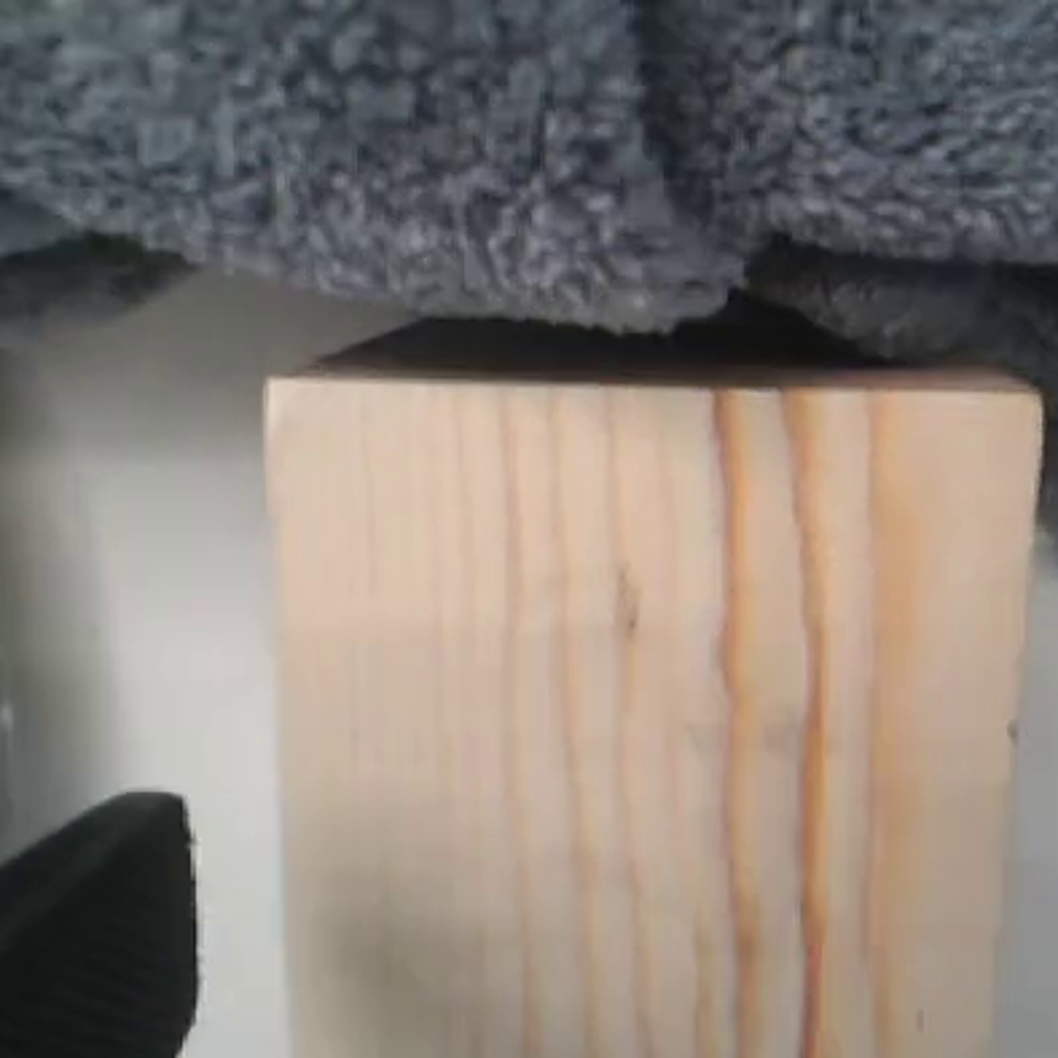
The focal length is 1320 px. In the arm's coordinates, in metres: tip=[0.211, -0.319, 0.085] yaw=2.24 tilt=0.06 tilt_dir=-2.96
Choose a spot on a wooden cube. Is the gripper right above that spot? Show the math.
Wooden cube: at (656, 739)
Where the gripper would land: (647, 820)
Offset right in the picture ≈ 0.000 m
Offset up in the picture ≈ 0.009 m
Picture right, in the arm's axes = (cos(yaw), sin(yaw)) = (cos(2.24), sin(2.24)) = (-0.620, 0.784)
Picture up, in the arm's axes = (-sin(yaw), cos(yaw)) = (-0.784, -0.620)
Move = offset right × picture right + offset up × picture up = 0.000 × (-0.620, 0.784) + 0.009 × (-0.784, -0.620) = (-0.007, -0.006) m
Goal = tip + move = (0.211, -0.319) + (-0.007, -0.006) = (0.204, -0.325) m
Length of the move = √((-0.007)² + (-0.006)²) = 0.009 m
Lined up (within 0.02 m)? 0.009 < 0.02, so yes
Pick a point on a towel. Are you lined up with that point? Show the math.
Towel: at (643, 162)
Where the gripper would land: (647, 820)
Offset right in the picture ≈ -0.001 m
Offset up in the picture ≈ 0.066 m
Picture right, in the arm's axes = (cos(yaw), sin(yaw)) = (cos(2.24), sin(2.24)) = (-0.620, 0.784)
Picture up, in the arm's axes = (-sin(yaw), cos(yaw)) = (-0.784, -0.620)
Move = offset right × picture right + offset up × picture up = -0.001 × (-0.620, 0.784) + 0.066 × (-0.784, -0.620) = (-0.051, -0.042) m
Goal = tip + move = (0.211, -0.319) + (-0.051, -0.042) = (0.160, -0.361) m
Length of the move = √((-0.051)² + (-0.042)²) = 0.066 m
Lined up (within 0.02 m)? 0.066 ≥ 0.02, so no
